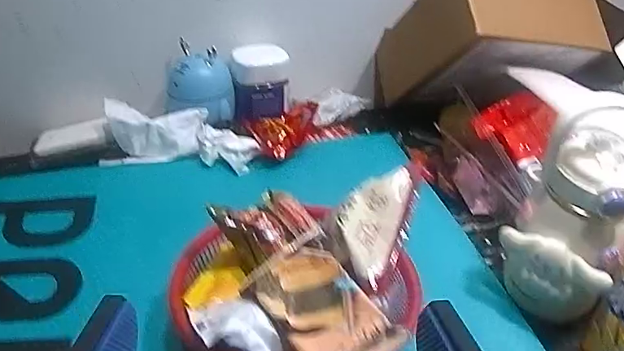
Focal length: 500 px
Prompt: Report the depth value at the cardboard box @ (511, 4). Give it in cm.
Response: 48.4 centimeters

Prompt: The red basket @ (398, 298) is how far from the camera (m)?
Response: 0.337 meters

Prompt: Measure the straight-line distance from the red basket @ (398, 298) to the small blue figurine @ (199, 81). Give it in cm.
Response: 36.1 centimeters

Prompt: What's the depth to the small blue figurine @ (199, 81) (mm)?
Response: 584 millimeters

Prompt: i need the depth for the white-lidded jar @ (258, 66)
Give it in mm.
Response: 598 millimeters

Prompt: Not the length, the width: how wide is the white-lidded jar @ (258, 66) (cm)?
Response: 6.6 centimeters

